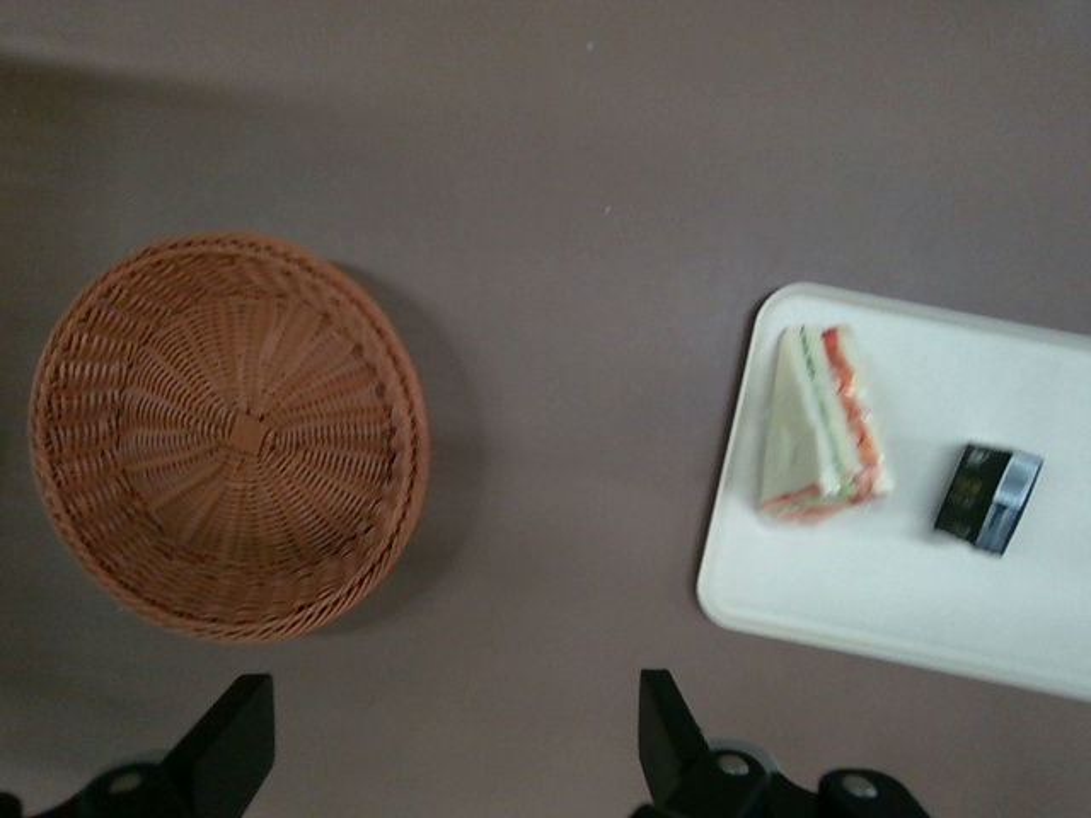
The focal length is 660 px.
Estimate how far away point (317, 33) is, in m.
0.49
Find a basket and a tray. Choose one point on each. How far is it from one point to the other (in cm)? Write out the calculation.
Basket: pixel (232, 435), depth ≈ 50.7 cm
Tray: pixel (955, 597), depth ≈ 50.6 cm
Difference in the image plane ≈ 57.0 cm
Depth difference = 50.7 - 50.6 = 0.1 cm
Distance = √(difference in the image plane² + depth difference²) = √(57.0² + 0.1²) = 57.0 cm
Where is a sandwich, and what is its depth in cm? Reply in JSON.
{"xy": [819, 426], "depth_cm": 44.6}
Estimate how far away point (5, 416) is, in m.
0.53
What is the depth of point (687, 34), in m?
0.48
